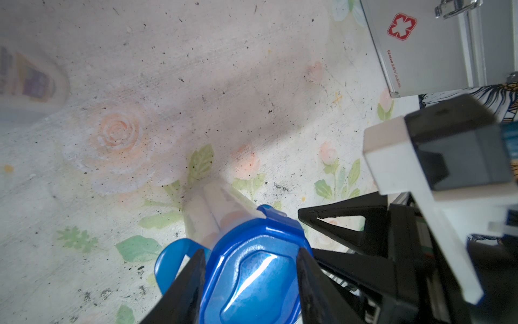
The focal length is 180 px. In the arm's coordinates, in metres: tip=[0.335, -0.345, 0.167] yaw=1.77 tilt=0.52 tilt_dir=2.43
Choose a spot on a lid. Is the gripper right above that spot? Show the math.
Lid: pixel (252, 274)
Going straight down, the gripper lands at: (248, 251)
Error right in the picture: about 0.002 m
Error up in the picture: about -0.015 m
Picture right, in the arm's axes = (cos(yaw), sin(yaw)) = (cos(1.77), sin(1.77)) = (-0.198, 0.980)
Picture up, in the arm's axes = (-sin(yaw), cos(yaw)) = (-0.980, -0.198)
Move = error right * picture right + error up * picture up = 0.002 * (-0.198, 0.980) + (-0.015) * (-0.980, -0.198) = (0.014, 0.005) m
Goal = tip + move = (0.335, -0.345) + (0.014, 0.005) = (0.349, -0.340) m
Distance to move = sqrt(0.014^2 + 0.005^2) = 0.015 m
Lined up (within 0.02 m)? 0.015 < 0.02, so yes
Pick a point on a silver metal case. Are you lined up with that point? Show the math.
Silver metal case: pixel (426, 48)
Going straight down, the gripper lands at: (248, 251)
Error right in the picture: about 0.350 m
Error up in the picture: about 0.181 m
Picture right, in the arm's axes = (cos(yaw), sin(yaw)) = (cos(1.77), sin(1.77)) = (-0.198, 0.980)
Picture up, in the arm's axes = (-sin(yaw), cos(yaw)) = (-0.980, -0.198)
Move = error right * picture right + error up * picture up = 0.350 * (-0.198, 0.980) + 0.181 * (-0.980, -0.198) = (-0.247, 0.307) m
Goal = tip + move = (0.335, -0.345) + (-0.247, 0.307) = (0.088, -0.038) m
Distance to move = sqrt((-0.247)^2 + 0.307^2) = 0.394 m
Lined up (within 0.02 m)? 0.394 >= 0.02, so no
